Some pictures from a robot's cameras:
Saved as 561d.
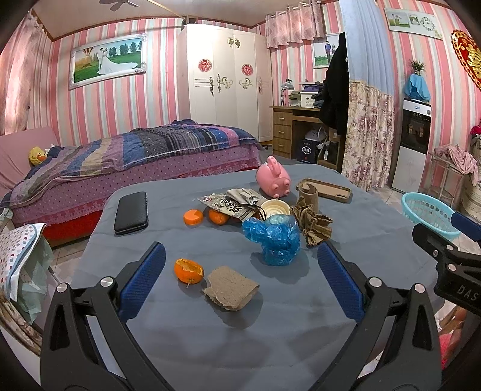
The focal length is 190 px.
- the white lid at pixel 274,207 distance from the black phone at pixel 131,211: 12.5 in.
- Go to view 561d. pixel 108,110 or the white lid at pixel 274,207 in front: The white lid at pixel 274,207.
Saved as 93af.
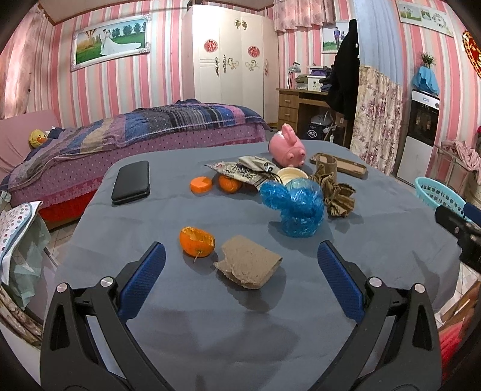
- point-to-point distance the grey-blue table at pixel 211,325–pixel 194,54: 110.3 in.
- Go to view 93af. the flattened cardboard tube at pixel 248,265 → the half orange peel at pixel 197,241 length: 2.5 in.
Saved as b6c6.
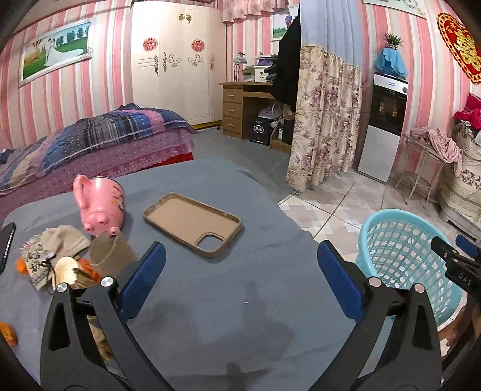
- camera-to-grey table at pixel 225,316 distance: 5.9 in.
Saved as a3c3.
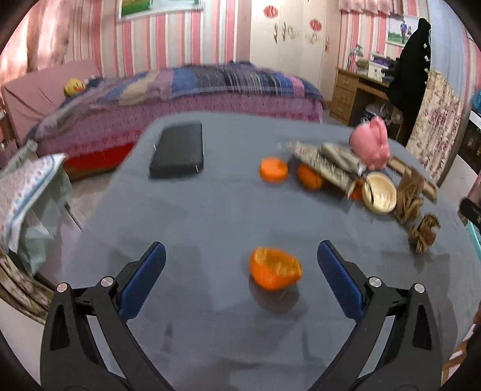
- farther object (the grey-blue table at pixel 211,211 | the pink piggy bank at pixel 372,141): The pink piggy bank.
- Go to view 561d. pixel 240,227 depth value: 13.7 in.
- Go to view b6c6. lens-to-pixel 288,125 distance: 72.5 in.
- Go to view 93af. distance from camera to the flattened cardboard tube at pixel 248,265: 6.5 in.
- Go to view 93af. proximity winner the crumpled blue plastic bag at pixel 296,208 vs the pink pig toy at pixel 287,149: The crumpled blue plastic bag.
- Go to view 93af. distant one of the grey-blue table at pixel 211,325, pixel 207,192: Pixel 207,192.
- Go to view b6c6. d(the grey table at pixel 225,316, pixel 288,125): 76.9 in.
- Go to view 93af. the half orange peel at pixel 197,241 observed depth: 7.7 in.
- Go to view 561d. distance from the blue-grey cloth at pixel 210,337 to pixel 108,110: 125.0 in.
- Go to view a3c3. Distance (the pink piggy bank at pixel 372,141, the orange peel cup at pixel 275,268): 11.3 in.
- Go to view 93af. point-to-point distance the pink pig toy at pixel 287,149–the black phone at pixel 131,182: 13.1 in.
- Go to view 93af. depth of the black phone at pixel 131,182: 13.1 in.
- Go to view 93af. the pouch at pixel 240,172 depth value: 13.5 in.
